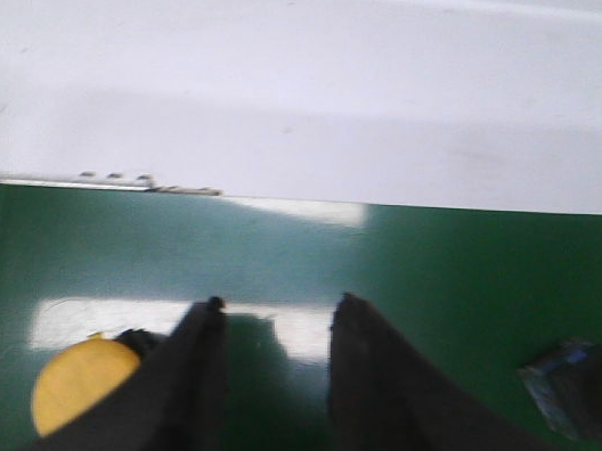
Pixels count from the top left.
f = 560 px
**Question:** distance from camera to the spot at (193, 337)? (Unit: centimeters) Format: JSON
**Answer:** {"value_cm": 9.3}

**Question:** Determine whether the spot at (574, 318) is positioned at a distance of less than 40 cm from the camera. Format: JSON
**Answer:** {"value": true}

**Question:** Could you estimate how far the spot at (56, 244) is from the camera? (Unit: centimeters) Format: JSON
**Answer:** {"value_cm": 26.1}

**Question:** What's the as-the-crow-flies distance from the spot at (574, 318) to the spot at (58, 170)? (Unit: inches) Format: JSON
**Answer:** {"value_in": 11.5}

